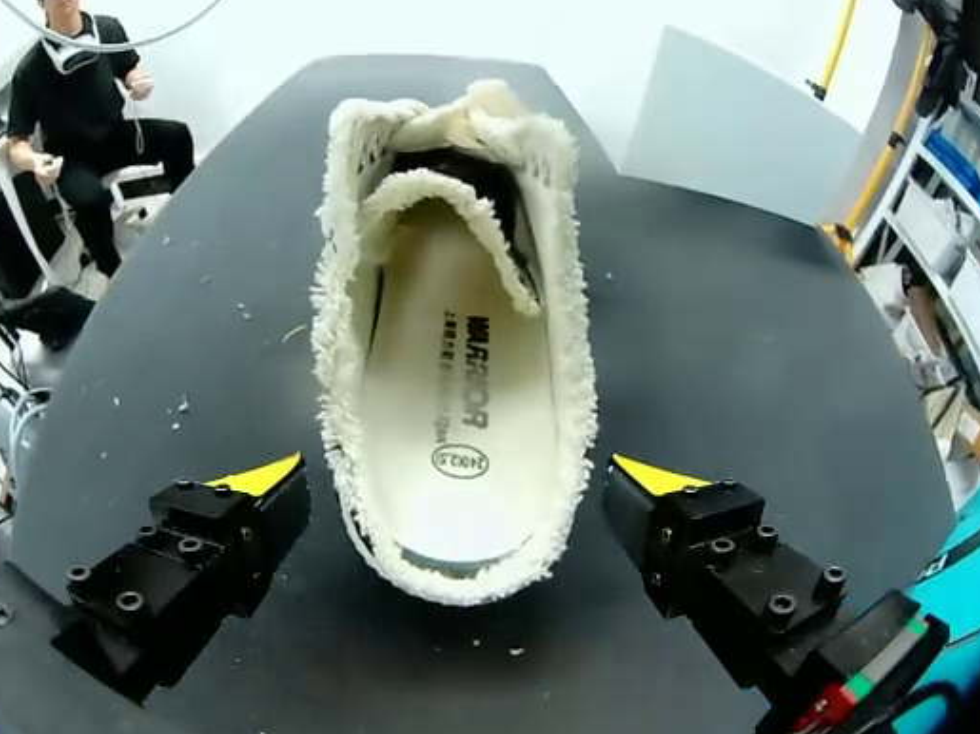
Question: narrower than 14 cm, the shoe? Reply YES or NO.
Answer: YES.

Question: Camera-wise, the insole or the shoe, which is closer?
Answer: insole

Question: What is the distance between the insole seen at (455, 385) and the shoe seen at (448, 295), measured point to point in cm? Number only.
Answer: 3.9

